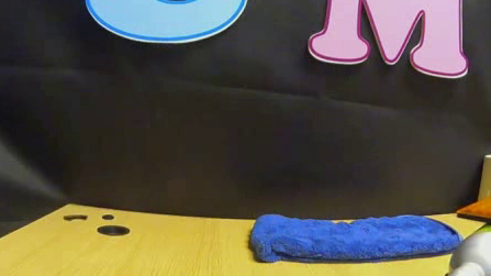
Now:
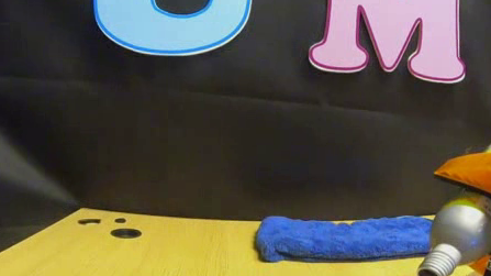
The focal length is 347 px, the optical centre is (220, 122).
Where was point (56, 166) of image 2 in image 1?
[42, 159]
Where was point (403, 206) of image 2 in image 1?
[404, 204]
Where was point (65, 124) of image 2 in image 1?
[52, 115]
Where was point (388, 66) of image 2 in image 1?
[390, 59]
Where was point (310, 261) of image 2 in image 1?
[308, 261]
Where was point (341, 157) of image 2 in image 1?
[340, 153]
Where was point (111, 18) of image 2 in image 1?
[102, 3]
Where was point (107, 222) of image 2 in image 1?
[93, 219]
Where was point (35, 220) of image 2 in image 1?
[20, 215]
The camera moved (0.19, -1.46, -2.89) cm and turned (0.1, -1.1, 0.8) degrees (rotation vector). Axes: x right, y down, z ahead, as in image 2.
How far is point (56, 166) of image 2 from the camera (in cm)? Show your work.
Same point in image 1: (42, 159)
Lens distortion: too large to triangulate
Depth by eye ≈ 62.6 cm
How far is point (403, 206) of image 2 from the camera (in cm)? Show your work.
Same point in image 1: (404, 204)
Lens distortion: too large to triangulate
Depth by eye ≈ 65.3 cm
